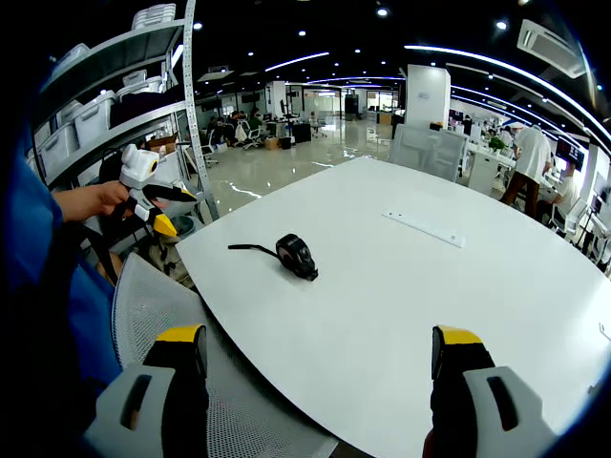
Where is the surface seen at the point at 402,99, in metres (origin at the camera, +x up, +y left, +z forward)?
(4.381, -2.892, 5.069)

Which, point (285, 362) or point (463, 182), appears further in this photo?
point (463, 182)

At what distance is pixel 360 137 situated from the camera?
5291mm

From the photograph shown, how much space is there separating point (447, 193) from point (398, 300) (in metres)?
0.694

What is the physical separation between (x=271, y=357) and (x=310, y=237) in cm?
34.9

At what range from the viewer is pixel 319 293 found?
1.369ft

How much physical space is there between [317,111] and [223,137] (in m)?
3.198

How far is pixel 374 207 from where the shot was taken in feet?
2.272

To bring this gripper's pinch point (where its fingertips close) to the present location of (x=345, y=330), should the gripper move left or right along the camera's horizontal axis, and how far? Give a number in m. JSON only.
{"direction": "right", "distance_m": 0.054}

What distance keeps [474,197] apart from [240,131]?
229.12 inches

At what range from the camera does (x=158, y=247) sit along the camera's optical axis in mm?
976

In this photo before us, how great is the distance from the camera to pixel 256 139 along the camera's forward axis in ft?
17.055

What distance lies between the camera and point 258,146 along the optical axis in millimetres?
5309

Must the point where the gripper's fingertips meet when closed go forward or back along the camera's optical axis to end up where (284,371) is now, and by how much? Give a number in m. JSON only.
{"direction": "forward", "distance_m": 0.155}

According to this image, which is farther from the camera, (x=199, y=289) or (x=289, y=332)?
(x=199, y=289)

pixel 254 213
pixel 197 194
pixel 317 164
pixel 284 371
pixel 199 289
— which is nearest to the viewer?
pixel 284 371

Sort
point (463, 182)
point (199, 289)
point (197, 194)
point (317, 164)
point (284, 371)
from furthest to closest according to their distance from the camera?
point (317, 164)
point (463, 182)
point (197, 194)
point (199, 289)
point (284, 371)

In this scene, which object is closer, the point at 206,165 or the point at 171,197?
the point at 171,197

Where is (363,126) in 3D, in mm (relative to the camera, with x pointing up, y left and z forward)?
(3534, -1629, 5842)

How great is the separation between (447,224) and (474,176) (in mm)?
2768

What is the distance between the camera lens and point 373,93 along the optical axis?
550.1cm

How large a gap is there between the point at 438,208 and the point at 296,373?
2.405ft

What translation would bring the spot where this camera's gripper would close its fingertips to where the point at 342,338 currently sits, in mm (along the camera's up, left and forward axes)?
(-127, -48, 204)

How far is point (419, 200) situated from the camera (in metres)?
0.732

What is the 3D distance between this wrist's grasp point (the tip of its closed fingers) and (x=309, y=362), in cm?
23.1

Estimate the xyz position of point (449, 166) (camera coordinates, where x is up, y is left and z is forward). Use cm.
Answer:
(40.2, -80.5, 96.0)

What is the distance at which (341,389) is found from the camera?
0.823 ft
